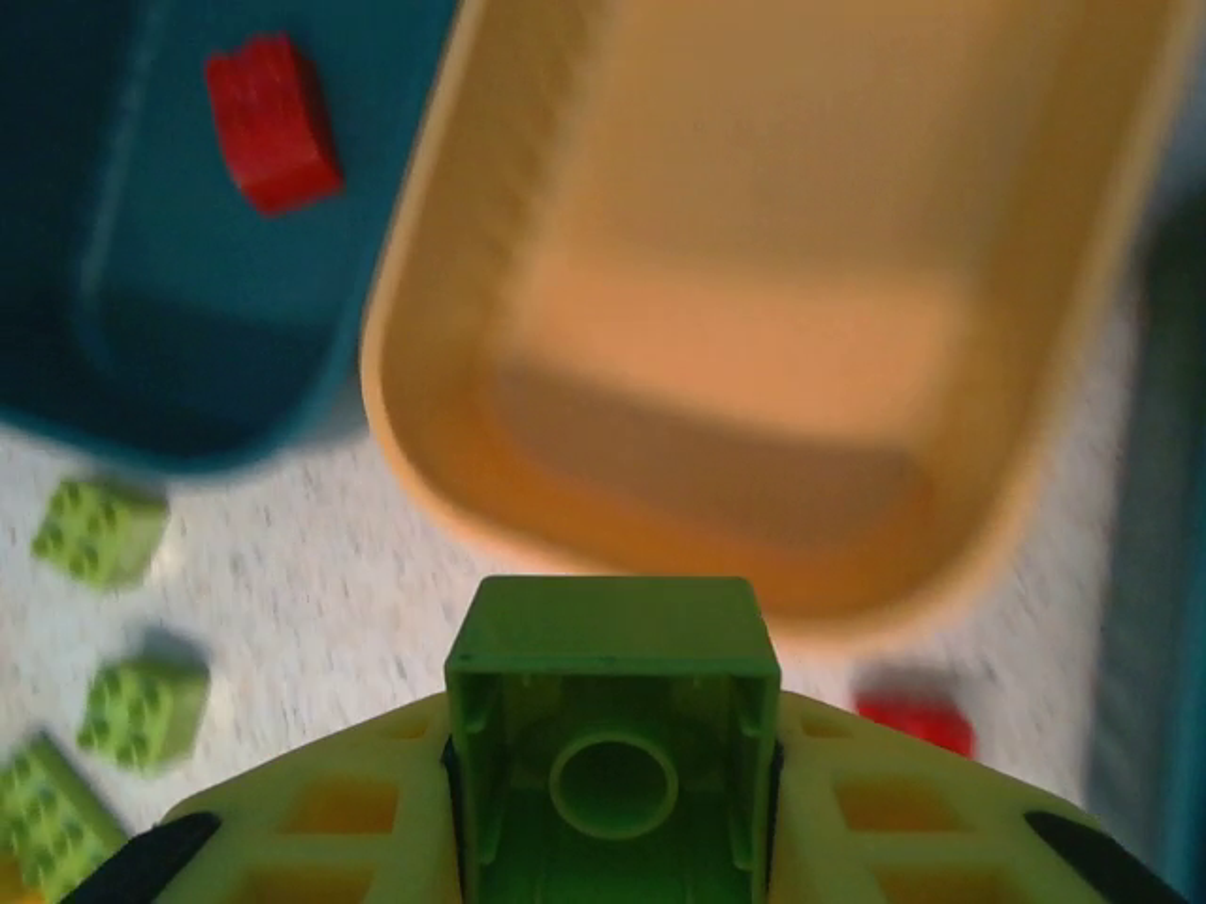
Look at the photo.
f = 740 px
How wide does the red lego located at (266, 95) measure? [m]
approx. 0.036 m

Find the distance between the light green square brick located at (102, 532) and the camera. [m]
approx. 0.250 m

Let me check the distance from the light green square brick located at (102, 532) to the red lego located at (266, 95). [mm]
approx. 158 mm

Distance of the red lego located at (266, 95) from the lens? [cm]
approx. 24.1 cm

